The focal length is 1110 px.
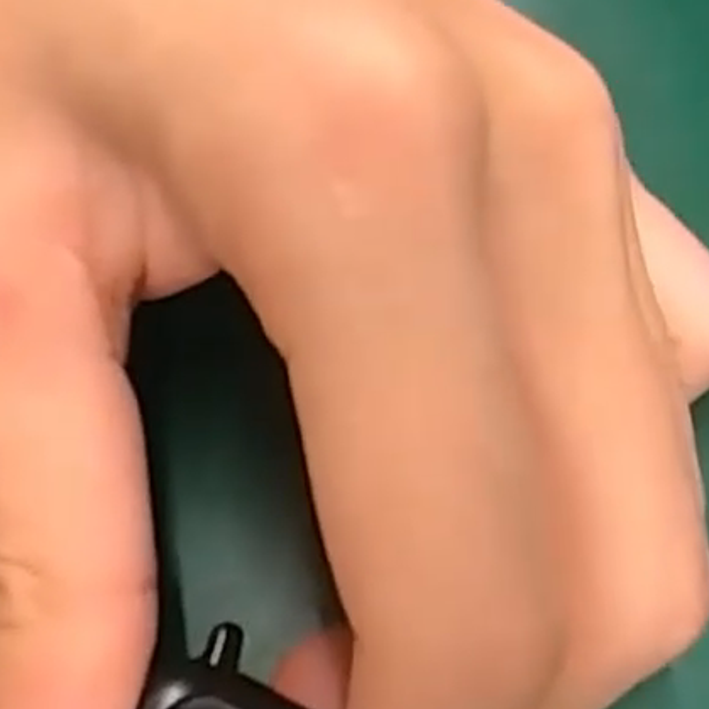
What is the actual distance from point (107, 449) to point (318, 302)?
0.107ft

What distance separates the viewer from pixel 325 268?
0.322 ft

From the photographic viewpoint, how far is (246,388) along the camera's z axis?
0.506 ft

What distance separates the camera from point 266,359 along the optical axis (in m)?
0.152

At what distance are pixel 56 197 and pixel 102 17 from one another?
2.0cm

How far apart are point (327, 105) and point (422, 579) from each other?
42mm

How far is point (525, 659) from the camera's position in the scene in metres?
0.100

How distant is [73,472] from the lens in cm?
11.7

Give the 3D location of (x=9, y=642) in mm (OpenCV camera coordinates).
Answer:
(-33, 27, 114)

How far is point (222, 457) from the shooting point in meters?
0.158

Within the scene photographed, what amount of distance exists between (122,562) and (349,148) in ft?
0.160

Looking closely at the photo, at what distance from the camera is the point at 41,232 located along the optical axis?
12.1cm

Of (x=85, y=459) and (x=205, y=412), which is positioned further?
(x=205, y=412)

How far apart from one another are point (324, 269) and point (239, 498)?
6.8cm

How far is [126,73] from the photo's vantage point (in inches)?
4.47

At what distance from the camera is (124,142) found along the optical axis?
116 mm

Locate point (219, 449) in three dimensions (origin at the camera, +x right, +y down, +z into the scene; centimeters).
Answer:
(-1.8, 1.2, 15.8)

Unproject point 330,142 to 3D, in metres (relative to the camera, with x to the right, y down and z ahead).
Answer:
(-0.002, -0.018, 0.095)

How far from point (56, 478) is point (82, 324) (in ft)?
0.053
